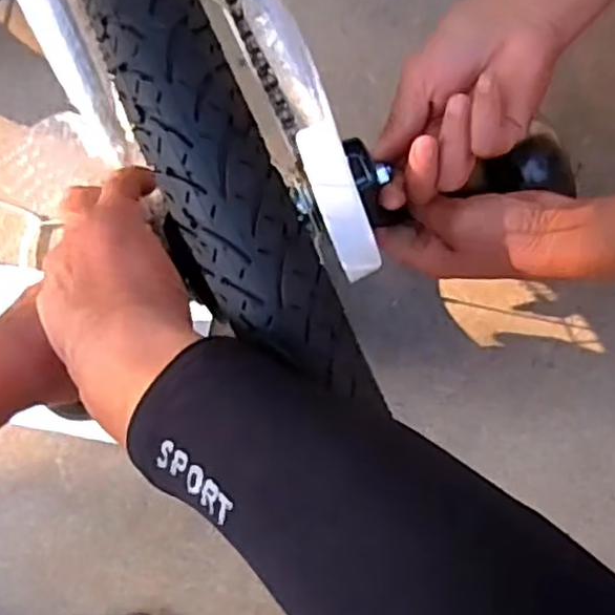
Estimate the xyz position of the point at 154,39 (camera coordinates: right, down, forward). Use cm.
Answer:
(-5.7, -10.0, 29.8)

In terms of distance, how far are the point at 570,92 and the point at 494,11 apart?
232 mm

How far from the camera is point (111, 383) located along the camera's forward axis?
30.6 centimetres

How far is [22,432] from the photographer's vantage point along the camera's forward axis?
2.078 feet

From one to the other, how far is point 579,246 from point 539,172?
4.56 inches

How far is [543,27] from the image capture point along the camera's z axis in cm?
40.9

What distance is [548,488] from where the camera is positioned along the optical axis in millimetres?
555

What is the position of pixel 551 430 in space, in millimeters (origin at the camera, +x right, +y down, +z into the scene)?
(198, 100, 566)

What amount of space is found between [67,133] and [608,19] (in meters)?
0.46

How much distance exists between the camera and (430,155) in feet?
1.37

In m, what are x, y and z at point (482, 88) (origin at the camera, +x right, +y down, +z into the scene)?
(0.097, -0.118, 0.410)

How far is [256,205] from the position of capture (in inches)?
11.31

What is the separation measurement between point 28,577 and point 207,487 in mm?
448

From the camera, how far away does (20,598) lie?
604 millimetres

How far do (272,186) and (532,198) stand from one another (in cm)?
21.5

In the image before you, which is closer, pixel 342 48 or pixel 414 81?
pixel 414 81

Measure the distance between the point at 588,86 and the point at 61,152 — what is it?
0.43 metres

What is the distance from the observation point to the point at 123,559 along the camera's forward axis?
0.60m

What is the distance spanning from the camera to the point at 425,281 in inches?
23.87
